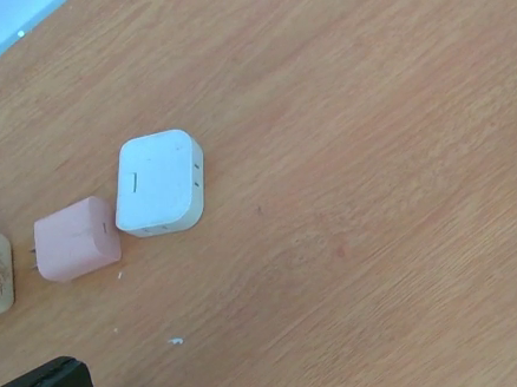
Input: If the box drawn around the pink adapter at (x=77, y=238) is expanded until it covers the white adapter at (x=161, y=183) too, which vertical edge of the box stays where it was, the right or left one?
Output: Left
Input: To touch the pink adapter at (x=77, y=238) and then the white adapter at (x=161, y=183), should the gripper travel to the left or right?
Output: Right
